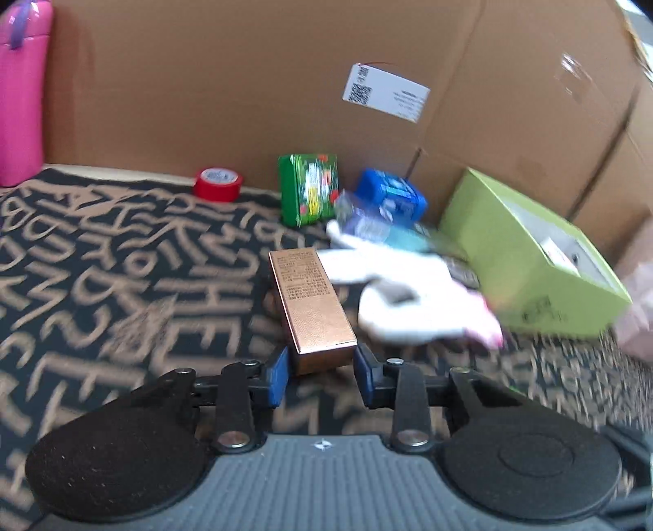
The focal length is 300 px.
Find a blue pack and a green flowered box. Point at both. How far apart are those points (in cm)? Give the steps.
Blue pack: at (382, 188), depth ~ 26.8 cm
Green flowered box: at (309, 177), depth ~ 25.5 cm
Gap across the image ~ 6.7 cm
Depth gap = 26.8 - 25.5 = 1.3 cm
Straight-line distance = sqrt(gap across the image**2 + depth gap**2) = sqrt(6.7**2 + 1.3**2) = 6.8 cm
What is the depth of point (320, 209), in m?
0.272
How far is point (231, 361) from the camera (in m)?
0.155
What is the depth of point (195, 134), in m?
0.253
